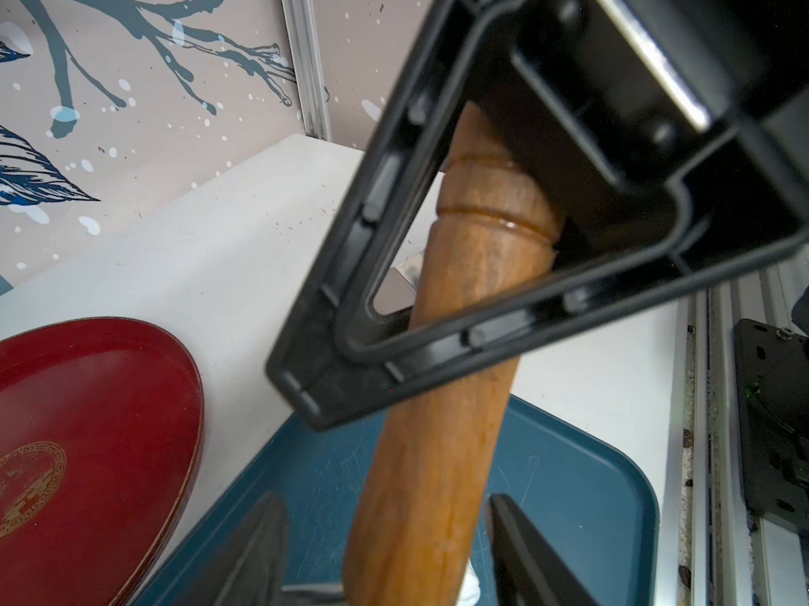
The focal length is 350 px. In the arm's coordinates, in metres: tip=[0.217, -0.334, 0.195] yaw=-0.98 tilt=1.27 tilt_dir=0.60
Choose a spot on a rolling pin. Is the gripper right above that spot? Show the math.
Rolling pin: at (437, 435)
Going straight down, the gripper lands at: (390, 506)
Gap right in the picture: about 0.010 m
Gap up in the picture: about -0.001 m
Picture right, in the arm's axes = (cos(yaw), sin(yaw)) = (cos(-0.98), sin(-0.98)) = (0.557, -0.830)
Picture up, in the arm's axes = (-sin(yaw), cos(yaw)) = (0.830, 0.557)
Move = gap right * picture right + gap up * picture up = 0.010 * (0.557, -0.830) + (-0.001) * (0.830, 0.557) = (0.005, -0.009) m
New position = tip + move = (0.217, -0.334) + (0.005, -0.009) = (0.222, -0.343) m
Distance to move = sqrt(0.005^2 + (-0.009)^2) = 0.010 m
Lined up (within 0.02 m)? 0.010 < 0.02, so yes
